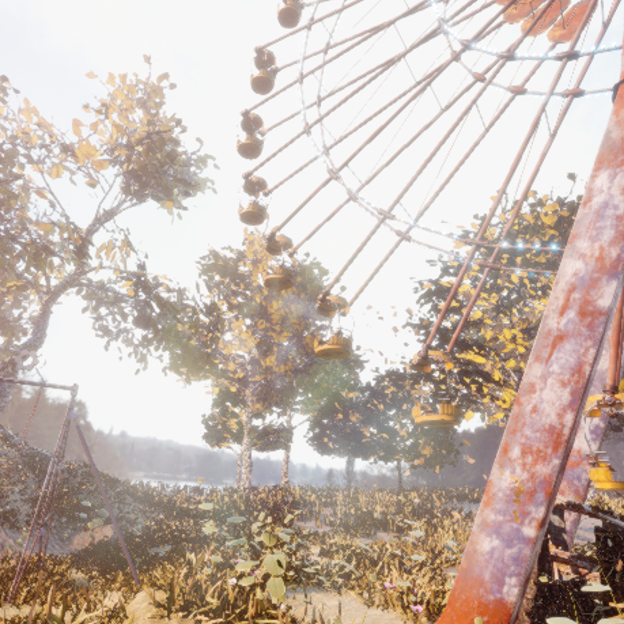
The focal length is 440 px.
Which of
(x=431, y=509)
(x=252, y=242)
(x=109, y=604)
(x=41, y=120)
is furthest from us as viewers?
(x=252, y=242)

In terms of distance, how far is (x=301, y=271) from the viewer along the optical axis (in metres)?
52.0

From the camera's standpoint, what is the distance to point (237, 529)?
995 inches

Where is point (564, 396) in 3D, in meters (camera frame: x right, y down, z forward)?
(5.84, 2.01, 10.90)

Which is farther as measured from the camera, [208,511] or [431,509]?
[431,509]

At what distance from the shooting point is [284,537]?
13484 mm

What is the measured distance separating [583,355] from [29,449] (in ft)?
92.4

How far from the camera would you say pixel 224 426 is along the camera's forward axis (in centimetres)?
4771

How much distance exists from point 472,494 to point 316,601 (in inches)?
1481

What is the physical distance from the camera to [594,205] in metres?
12.5

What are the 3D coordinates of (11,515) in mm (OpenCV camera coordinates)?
(-13986, 9479, 18410)

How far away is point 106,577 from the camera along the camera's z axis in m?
15.2

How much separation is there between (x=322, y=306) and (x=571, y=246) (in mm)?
10884

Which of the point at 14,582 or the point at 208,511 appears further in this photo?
the point at 208,511

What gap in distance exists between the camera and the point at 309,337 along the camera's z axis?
4387 cm

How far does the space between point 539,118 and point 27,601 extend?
2274 cm

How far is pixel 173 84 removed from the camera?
127 feet

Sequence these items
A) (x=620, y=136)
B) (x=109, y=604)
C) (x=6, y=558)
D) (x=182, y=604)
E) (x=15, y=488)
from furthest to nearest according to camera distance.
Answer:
(x=15, y=488)
(x=6, y=558)
(x=620, y=136)
(x=109, y=604)
(x=182, y=604)

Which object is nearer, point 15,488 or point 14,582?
point 14,582

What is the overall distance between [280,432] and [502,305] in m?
32.3

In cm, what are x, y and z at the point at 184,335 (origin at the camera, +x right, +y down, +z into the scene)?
(-1400, 256, 4548)

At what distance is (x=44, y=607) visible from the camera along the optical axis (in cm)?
1028

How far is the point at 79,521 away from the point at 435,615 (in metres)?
18.3
